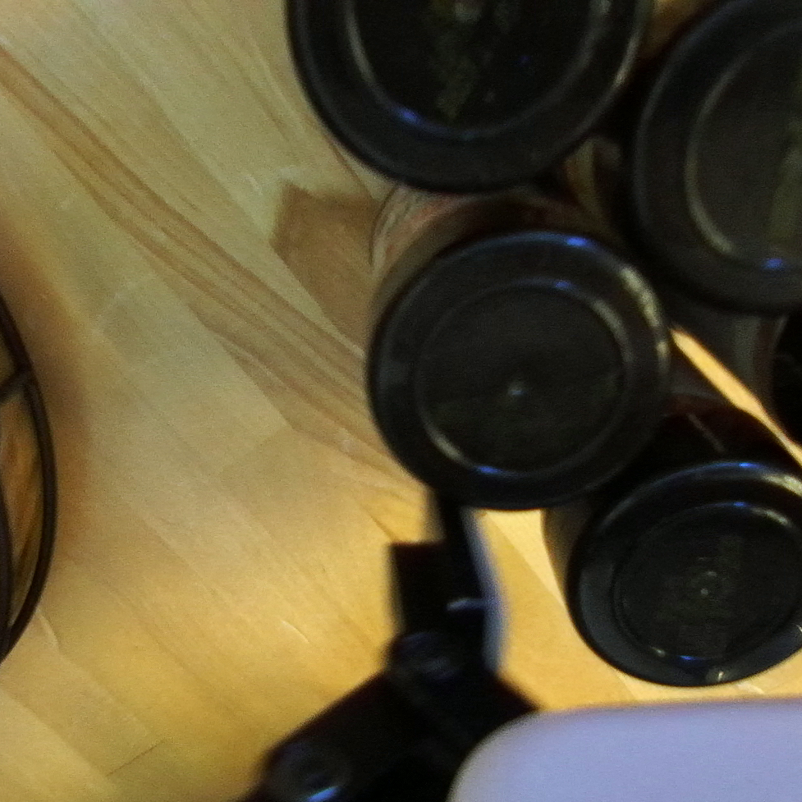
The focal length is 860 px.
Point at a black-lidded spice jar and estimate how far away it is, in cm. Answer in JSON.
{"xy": [517, 355], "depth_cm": 12.2}
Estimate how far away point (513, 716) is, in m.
0.100
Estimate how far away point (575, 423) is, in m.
0.126
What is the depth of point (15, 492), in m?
0.230
